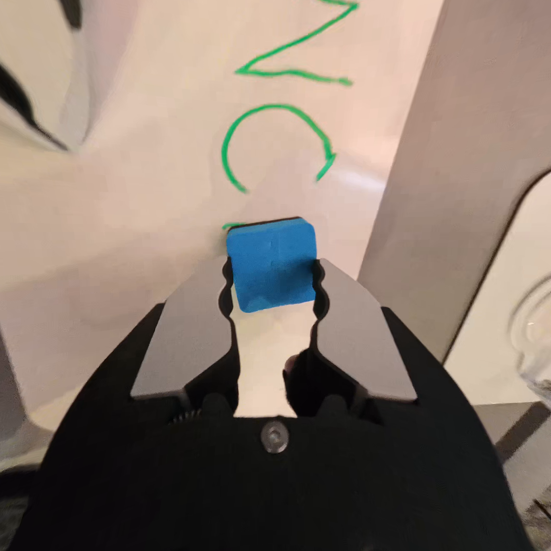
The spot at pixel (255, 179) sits 136 mm from the camera.
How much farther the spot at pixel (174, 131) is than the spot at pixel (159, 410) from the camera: 64 mm.
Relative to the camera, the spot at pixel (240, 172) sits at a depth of 133 mm.
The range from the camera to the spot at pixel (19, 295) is 140 mm.
